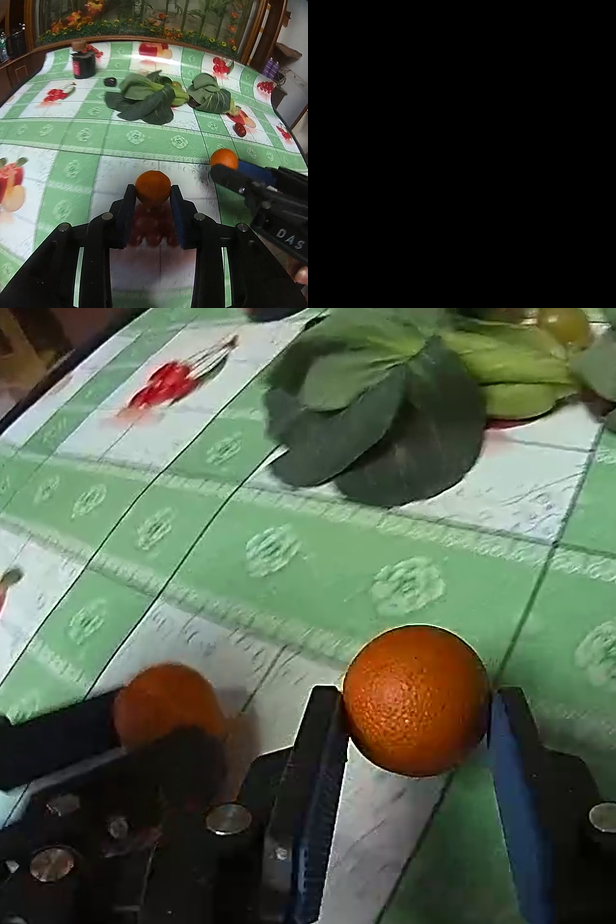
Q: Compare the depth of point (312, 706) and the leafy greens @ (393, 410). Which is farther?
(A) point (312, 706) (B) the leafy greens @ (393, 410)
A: (B)
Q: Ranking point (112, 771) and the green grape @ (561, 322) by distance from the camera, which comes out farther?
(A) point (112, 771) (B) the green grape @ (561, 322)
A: (B)
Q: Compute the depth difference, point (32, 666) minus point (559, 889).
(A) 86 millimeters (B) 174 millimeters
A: (B)
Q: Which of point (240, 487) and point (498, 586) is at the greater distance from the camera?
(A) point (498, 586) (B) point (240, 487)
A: (B)
